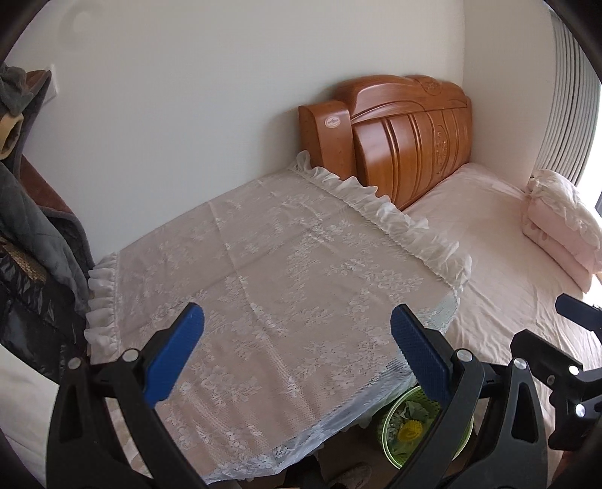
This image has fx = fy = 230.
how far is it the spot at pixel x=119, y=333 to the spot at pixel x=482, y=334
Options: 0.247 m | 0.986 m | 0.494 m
0.986 m
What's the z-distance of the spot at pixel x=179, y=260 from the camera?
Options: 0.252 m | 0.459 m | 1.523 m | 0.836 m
0.459 m
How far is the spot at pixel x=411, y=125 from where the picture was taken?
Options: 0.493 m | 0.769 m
0.769 m
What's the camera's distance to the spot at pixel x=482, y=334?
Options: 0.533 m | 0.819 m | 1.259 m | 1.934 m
0.533 m
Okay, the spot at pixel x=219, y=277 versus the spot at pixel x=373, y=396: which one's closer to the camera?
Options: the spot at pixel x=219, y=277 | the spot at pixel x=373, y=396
the spot at pixel x=373, y=396
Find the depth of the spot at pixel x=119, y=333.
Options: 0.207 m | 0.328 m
0.328 m
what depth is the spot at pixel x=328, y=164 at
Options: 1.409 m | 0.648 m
0.648 m
